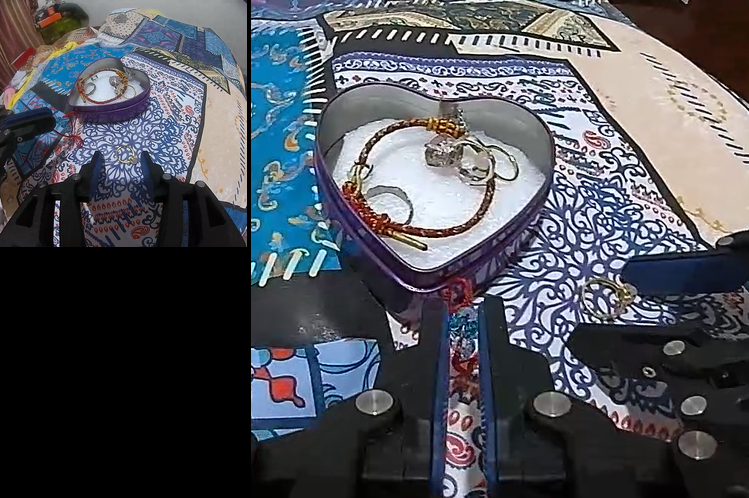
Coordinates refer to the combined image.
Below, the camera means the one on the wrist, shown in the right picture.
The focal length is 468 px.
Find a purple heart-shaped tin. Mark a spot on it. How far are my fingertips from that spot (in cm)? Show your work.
Where the fingertips would meet: pixel (466, 316), depth ≈ 13.1 cm
Purple heart-shaped tin: pixel (343, 204), depth ≈ 16.2 cm
Ahead = object depth - fingertip depth = 16.2 - 13.1 = 3.1 cm
Right of the fingertips ≈ -4.3 cm
Down from the fingertips ≈ -3.2 cm
Total distance = sqrt(ahead^2 + right^2 + down^2) = sqrt(3.1^2 + (-4.3)^2 + (-3.2)^2) = 6.2 cm
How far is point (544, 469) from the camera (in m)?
0.067
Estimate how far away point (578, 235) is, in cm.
20.9
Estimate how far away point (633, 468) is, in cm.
6.2
